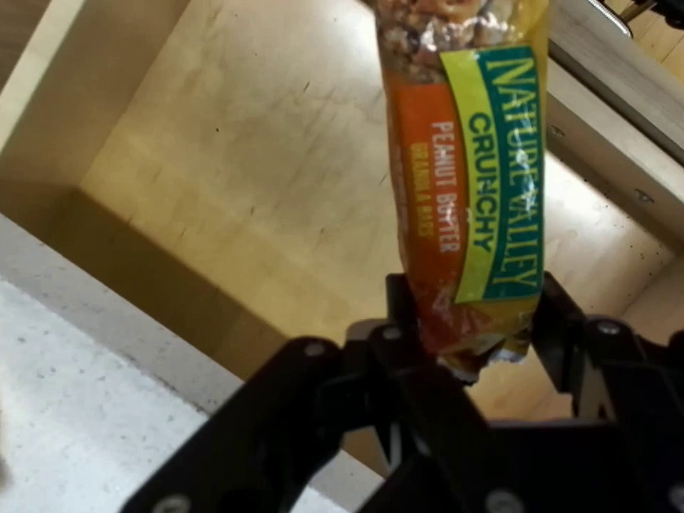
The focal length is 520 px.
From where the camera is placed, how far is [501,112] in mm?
122

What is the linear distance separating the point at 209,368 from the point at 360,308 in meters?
0.137

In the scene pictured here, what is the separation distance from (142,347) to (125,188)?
16.7 centimetres

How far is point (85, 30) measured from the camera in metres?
0.260

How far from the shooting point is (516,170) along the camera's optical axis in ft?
0.412

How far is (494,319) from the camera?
14.3cm

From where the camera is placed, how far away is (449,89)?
0.121 m

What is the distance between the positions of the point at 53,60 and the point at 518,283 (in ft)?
0.783

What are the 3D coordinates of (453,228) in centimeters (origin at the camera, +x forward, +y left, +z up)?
(13.2, -2.9, 0.7)

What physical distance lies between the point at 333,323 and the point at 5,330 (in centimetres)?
19.6

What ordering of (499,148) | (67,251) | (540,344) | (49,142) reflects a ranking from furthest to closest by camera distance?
(67,251), (49,142), (540,344), (499,148)

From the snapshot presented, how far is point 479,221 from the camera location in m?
0.131

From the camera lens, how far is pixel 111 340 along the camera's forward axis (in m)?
0.217

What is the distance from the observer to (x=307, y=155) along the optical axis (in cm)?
33.9

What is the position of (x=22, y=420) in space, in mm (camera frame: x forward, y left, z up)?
(223, 131, -67)

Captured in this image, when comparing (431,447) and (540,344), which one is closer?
(431,447)

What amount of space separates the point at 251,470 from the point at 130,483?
0.169 m

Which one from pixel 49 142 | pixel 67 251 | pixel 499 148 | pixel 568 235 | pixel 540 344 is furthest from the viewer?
pixel 67 251

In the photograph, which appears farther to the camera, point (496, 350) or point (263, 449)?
point (496, 350)

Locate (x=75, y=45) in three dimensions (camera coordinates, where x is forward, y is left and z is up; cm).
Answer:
(26.1, 12.9, 10.3)

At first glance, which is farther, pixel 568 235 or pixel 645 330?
pixel 568 235

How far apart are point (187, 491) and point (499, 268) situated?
0.091 m

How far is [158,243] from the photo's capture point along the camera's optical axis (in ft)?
1.193
